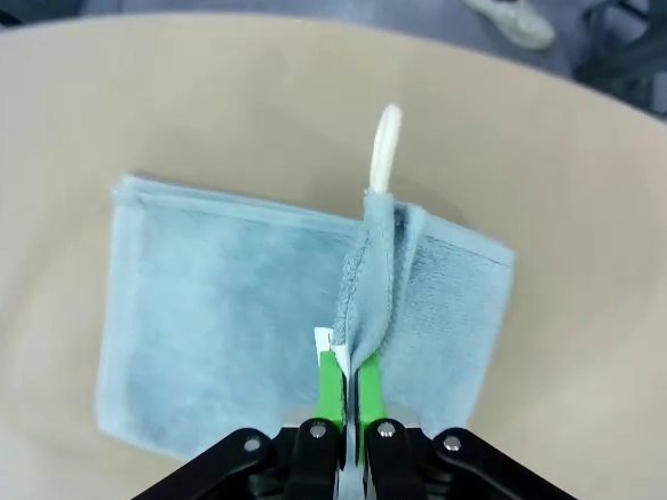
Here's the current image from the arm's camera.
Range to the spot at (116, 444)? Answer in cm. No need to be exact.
26 cm
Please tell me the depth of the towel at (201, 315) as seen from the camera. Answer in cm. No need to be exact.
24 cm
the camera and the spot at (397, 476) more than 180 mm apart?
no
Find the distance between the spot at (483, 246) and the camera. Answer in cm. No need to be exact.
19 cm
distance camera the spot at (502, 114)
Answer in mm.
213 mm
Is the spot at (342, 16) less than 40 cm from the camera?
no
